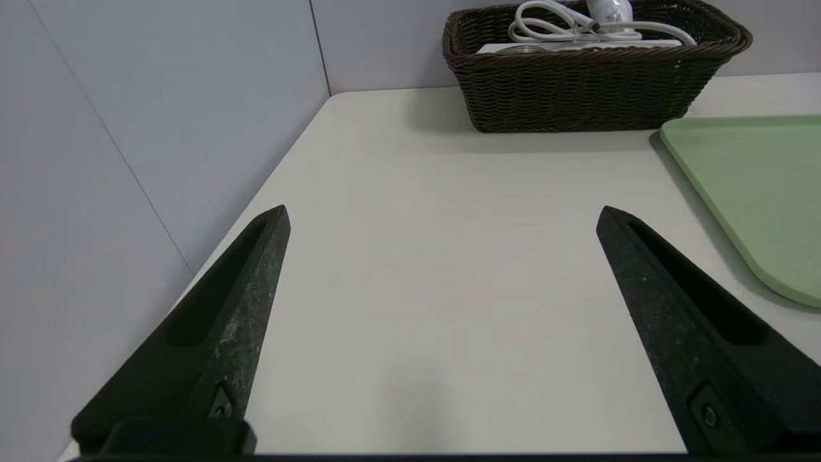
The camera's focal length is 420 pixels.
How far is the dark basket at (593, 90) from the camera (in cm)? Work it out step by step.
Physical span ≈ 25.8 cm
Edge pixels: (452, 71), (726, 61)
Apparent span = √((726 - 452)² + (71 - 61)²) = 274 px
Depth = focal length × physical span / apparent span = 420 × 25.8 / 274 = 39.5 cm
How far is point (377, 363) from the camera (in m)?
0.269
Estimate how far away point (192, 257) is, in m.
0.362
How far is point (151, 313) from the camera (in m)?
0.318
